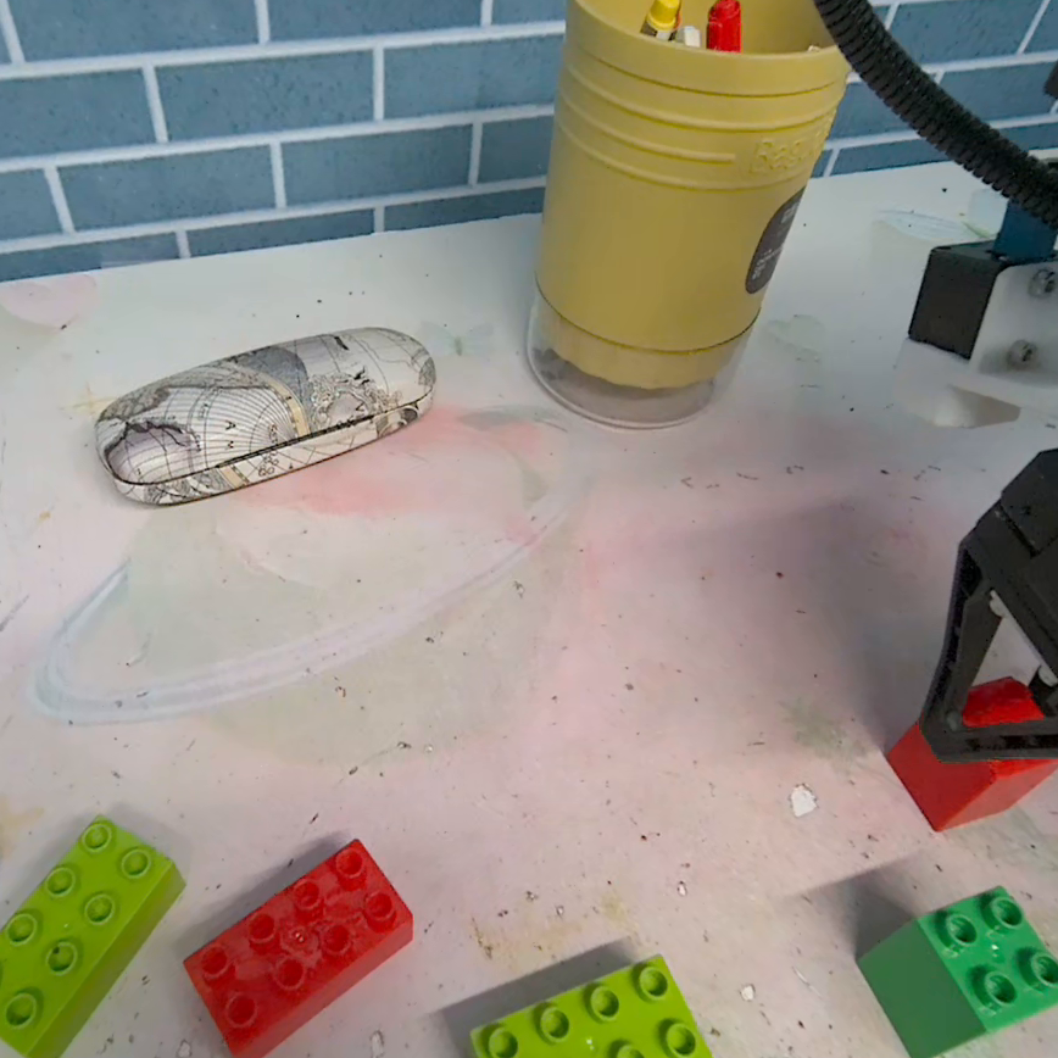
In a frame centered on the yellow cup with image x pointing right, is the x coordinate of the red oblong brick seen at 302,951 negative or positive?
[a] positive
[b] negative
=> b
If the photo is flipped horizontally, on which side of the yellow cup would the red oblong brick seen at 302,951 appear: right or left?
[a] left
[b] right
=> b
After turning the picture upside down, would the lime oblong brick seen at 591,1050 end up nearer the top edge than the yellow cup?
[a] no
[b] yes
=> b
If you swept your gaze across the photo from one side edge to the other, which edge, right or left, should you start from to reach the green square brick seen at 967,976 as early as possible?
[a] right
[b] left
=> a
